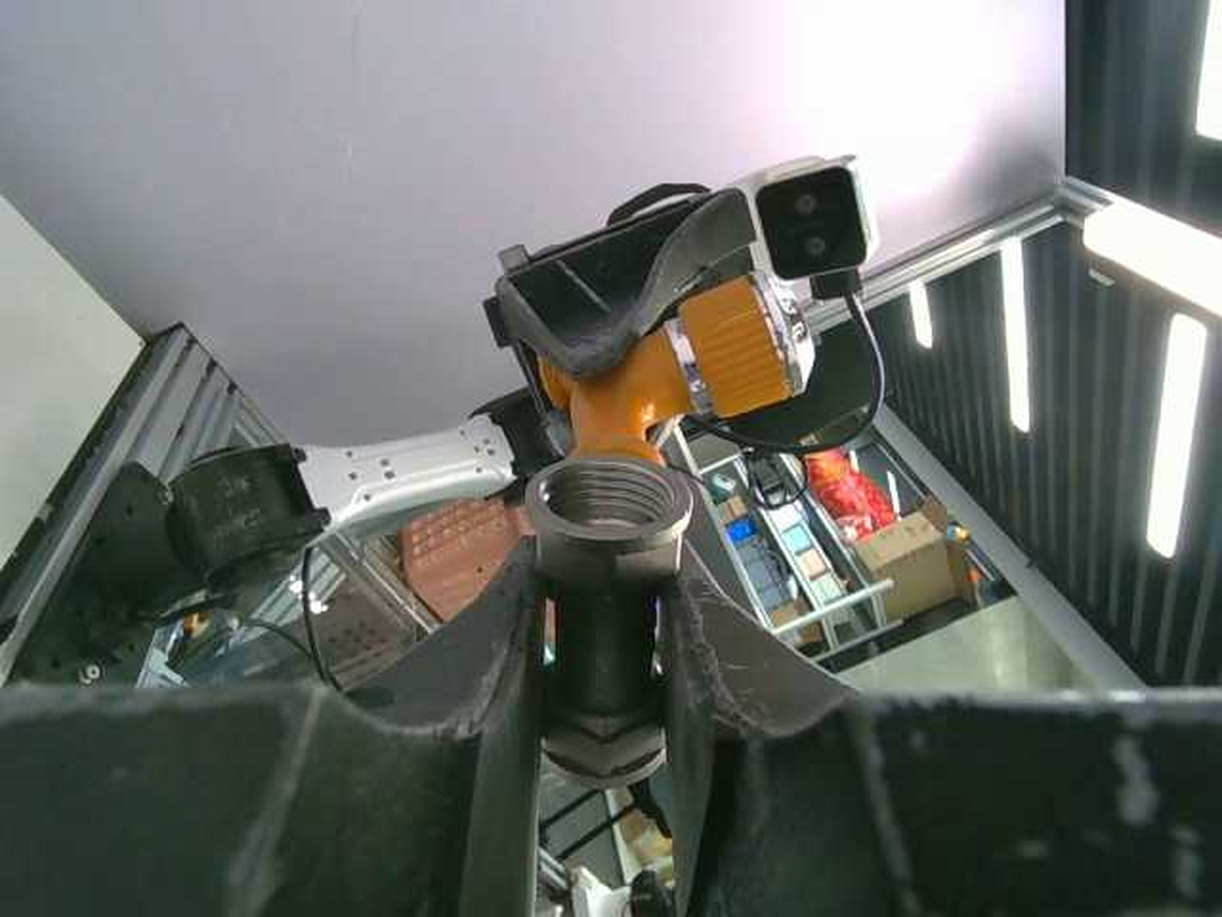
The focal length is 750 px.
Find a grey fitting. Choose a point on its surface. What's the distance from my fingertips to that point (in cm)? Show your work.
Where the fingertips would meet: pixel (605, 552), depth ≈ 14.9 cm
Grey fitting: pixel (608, 543), depth ≈ 10.8 cm
Forward = object depth − fingertip depth = 10.8 − 14.9 = -4.1 cm
Right of the fingertips ≈ 0.1 cm
Down from the fingertips ≈ -0.6 cm
Distance = √(forward² + right² + down²) = √((-4.1)² + 0.1² + (-0.6)²) = 4.1 cm
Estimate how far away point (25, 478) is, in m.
0.481
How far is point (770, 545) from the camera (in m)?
4.412
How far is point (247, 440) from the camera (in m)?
0.756
